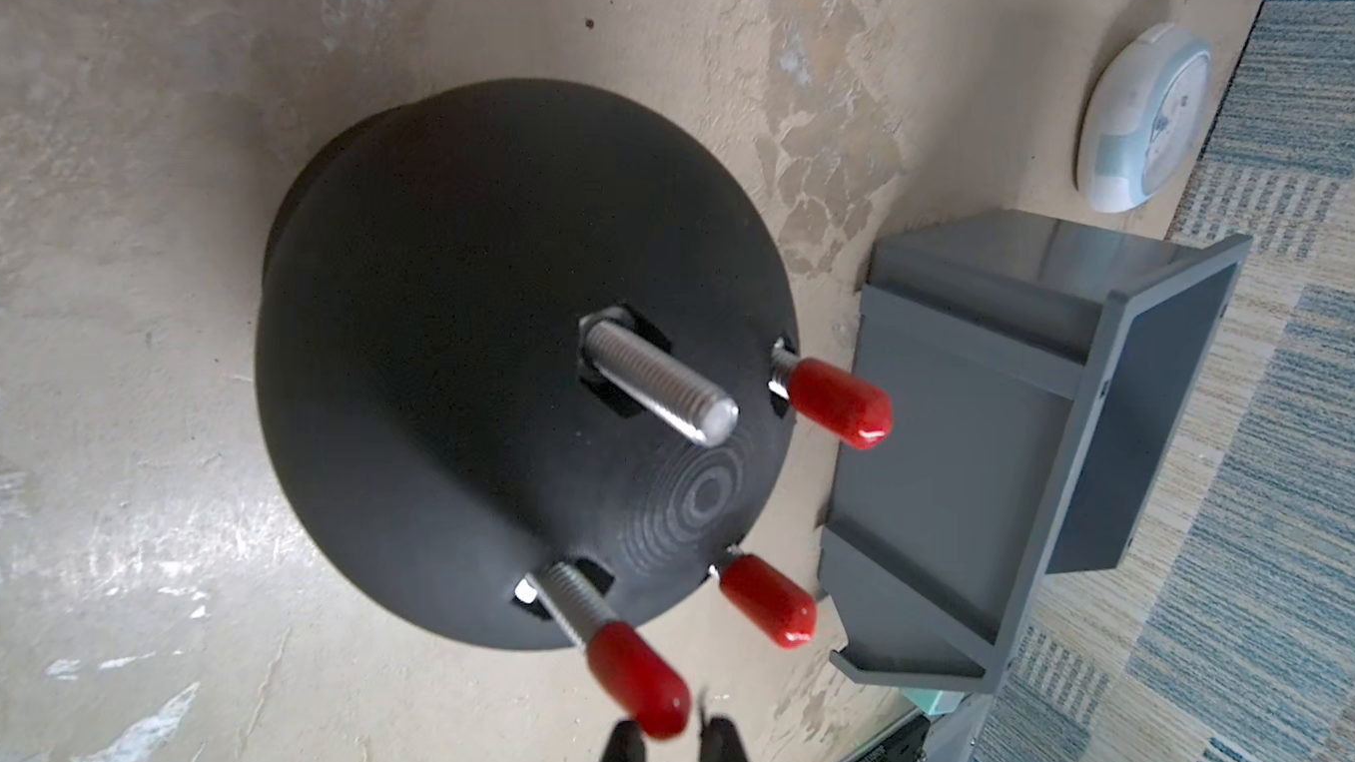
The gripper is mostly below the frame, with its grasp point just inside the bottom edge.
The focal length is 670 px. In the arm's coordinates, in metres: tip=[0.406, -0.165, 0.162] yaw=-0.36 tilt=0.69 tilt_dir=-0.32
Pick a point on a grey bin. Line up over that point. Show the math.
Grey bin: pixel (1034, 329)
Going straight down, the gripper lands at: (556, 608)
Error right in the image: about 0.230 m
Error up in the image: about -0.014 m (measured parallel to the ground, though from here the point appears above the landing spot)
Image right, in the arm's axes = (cos(yaw), sin(yaw)) = (cos(-0.36), sin(-0.36)) = (0.936, -0.352)
Image up, in the arm's axes = (-sin(yaw), cos(yaw)) = (0.352, 0.936)
Move = error right * image right + error up * image up = 0.230 * (0.936, -0.352) + (-0.014) * (0.352, 0.936) = (0.210, -0.094) m
New position = tip + move = (0.406, -0.165) + (0.210, -0.094) = (0.616, -0.259) m
Distance to move = sqrt(0.210^2 + (-0.094)^2) = 0.230 m
Already lined up (within 0.02 m)? 0.230 >= 0.02, so no
